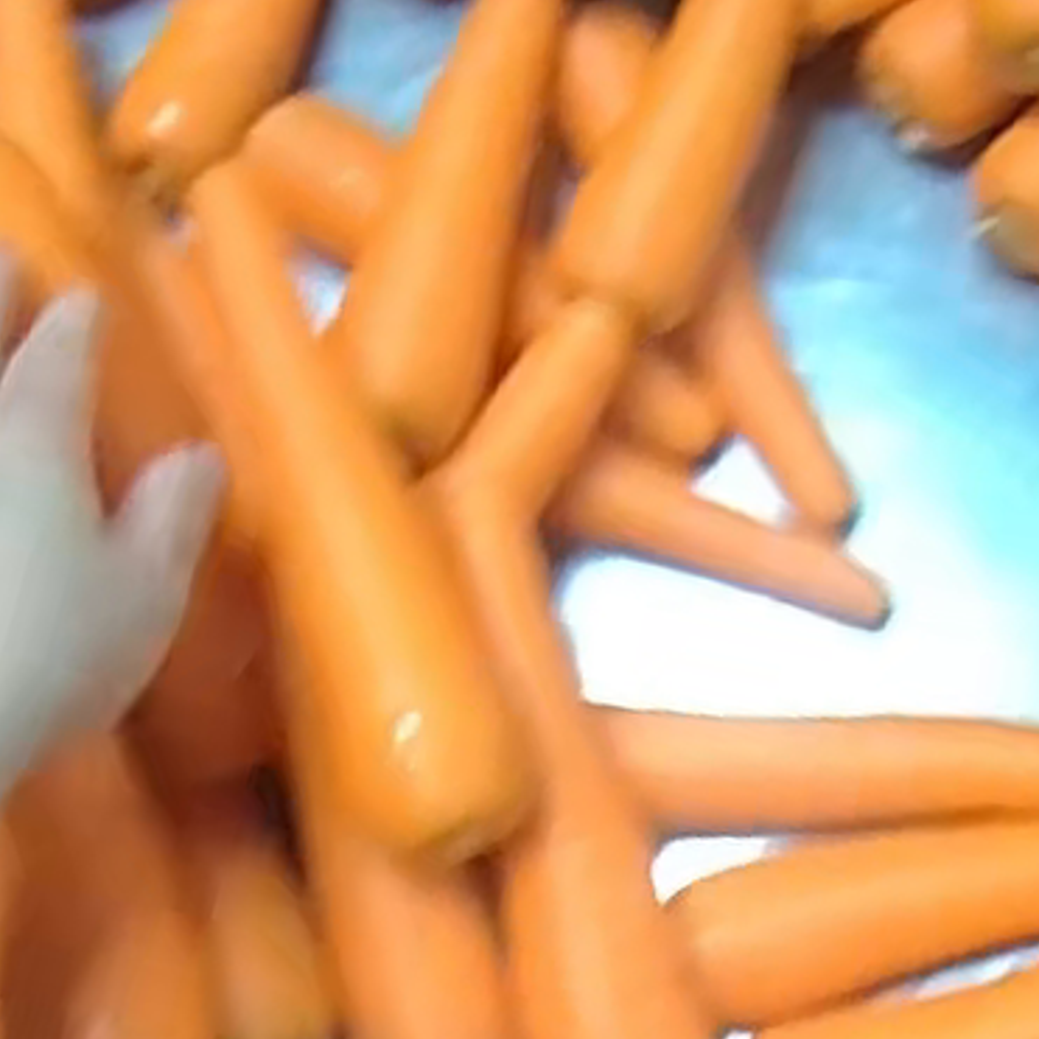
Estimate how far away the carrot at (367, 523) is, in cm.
44.4
